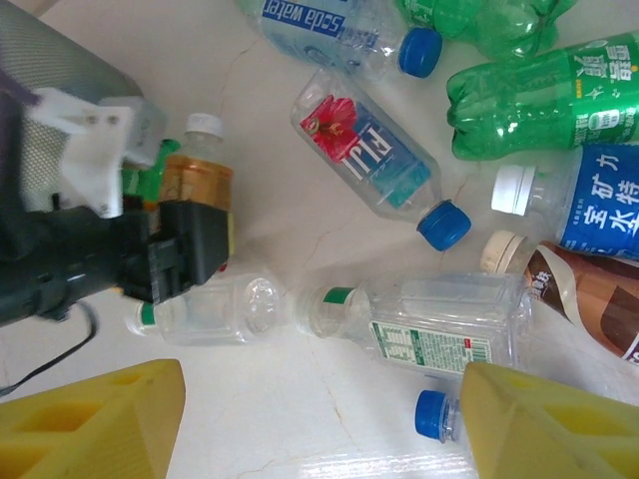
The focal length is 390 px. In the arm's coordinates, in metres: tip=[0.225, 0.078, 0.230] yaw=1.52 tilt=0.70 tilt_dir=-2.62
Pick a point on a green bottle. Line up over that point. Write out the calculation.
Green bottle: pixel (566, 99)
Spot straight below the gripper: (430, 322)
Offset right in the image: about 0.077 m
Offset up in the image: about 0.126 m
Image right, in the arm's axes = (cos(yaw), sin(yaw)) = (cos(1.52), sin(1.52)) = (0.051, 0.999)
Image up, in the arm's axes = (-sin(yaw), cos(yaw)) = (-0.999, 0.051)
Move = offset right * image right + offset up * image up = 0.077 * (0.051, 0.999) + 0.126 * (-0.999, 0.051) = (-0.122, 0.083) m
New position = tip + move = (0.225, 0.078) + (-0.122, 0.083) = (0.103, 0.161) m
Distance to move = sqrt((-0.122)^2 + 0.083^2) = 0.148 m
Lined up already (within 0.02 m)? 0.148 >= 0.02, so no
